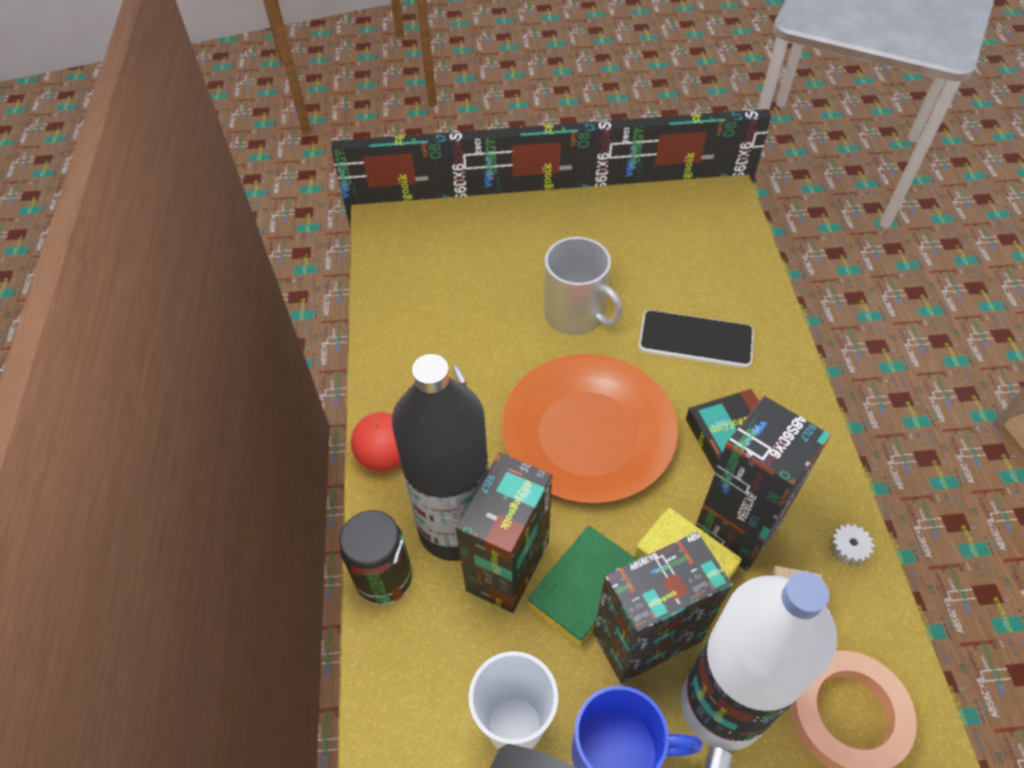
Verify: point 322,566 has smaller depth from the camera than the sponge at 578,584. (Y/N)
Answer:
N
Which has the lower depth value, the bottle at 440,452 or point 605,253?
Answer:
bottle at 440,452
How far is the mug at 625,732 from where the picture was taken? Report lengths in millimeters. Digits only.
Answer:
833
